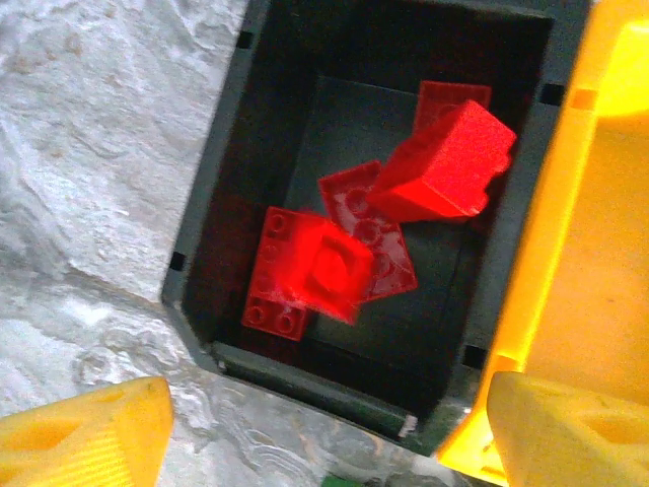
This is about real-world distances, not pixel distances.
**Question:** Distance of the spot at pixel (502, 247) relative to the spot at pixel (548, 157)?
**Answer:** 1.3 in.

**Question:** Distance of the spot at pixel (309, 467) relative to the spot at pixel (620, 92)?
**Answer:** 9.1 in.

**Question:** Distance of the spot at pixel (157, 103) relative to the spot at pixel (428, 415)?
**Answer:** 9.2 in.

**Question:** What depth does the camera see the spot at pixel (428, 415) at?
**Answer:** 5.9 in.

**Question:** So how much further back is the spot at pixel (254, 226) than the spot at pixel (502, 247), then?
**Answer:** 2.6 in.

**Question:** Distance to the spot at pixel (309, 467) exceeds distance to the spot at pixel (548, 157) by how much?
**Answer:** 3.6 in.

